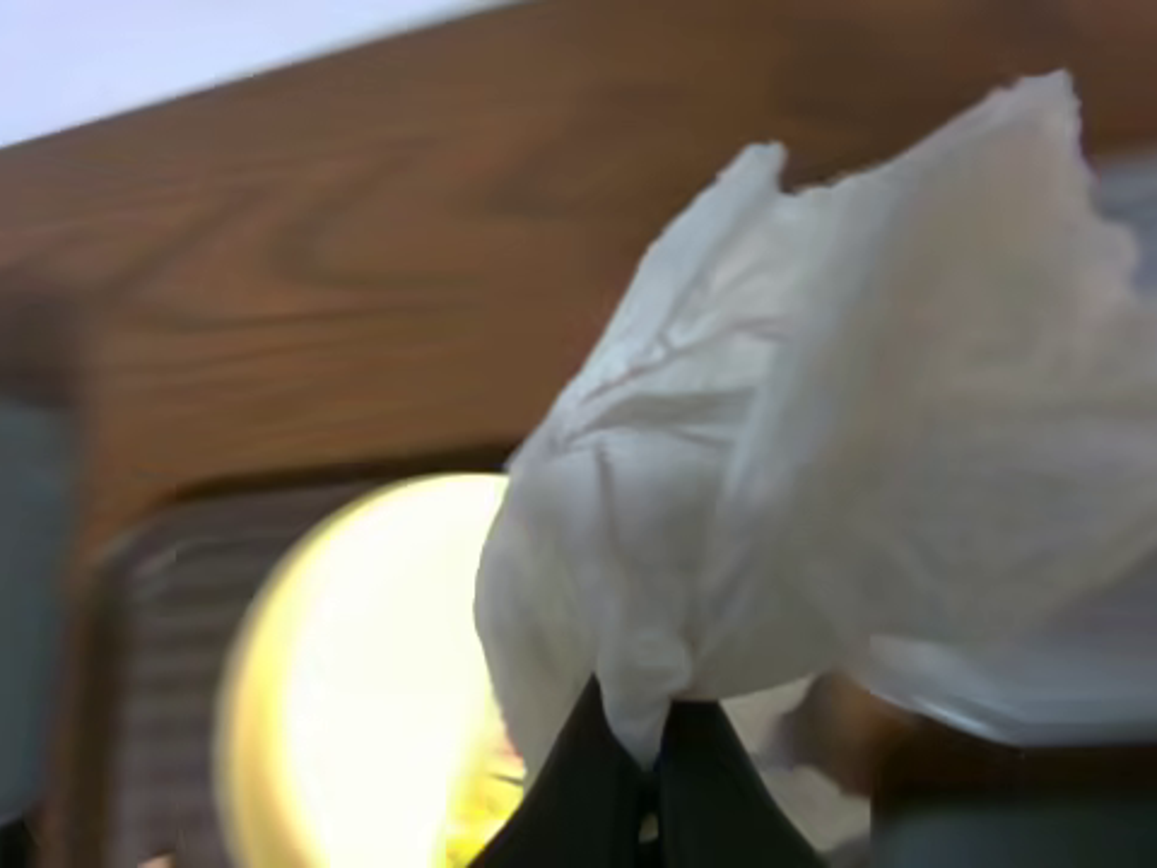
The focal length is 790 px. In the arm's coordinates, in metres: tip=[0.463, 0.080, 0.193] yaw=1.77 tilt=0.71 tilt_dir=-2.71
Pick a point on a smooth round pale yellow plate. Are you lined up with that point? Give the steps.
Smooth round pale yellow plate: pixel (367, 767)
Spot straight below the gripper: (737, 664)
Error right in the image ≈ -0.135 m
Error up in the image ≈ -0.039 m
Image right, in the arm's axes = (cos(yaw), sin(yaw)) = (cos(1.77), sin(1.77)) = (-0.198, 0.980)
Image up, in the arm's axes = (-sin(yaw), cos(yaw)) = (-0.980, -0.198)
Move = error right × image right + error up × image up = -0.135 × (-0.198, 0.980) + (-0.039) × (-0.980, -0.198) = (0.065, -0.125) m
New position = tip + move = (0.463, 0.080) + (0.065, -0.125) = (0.528, -0.045) m
Distance to move = √(0.065² + (-0.125)²) = 0.141 m
Lined up (within 0.02 m)? 0.141 ≥ 0.02, so no
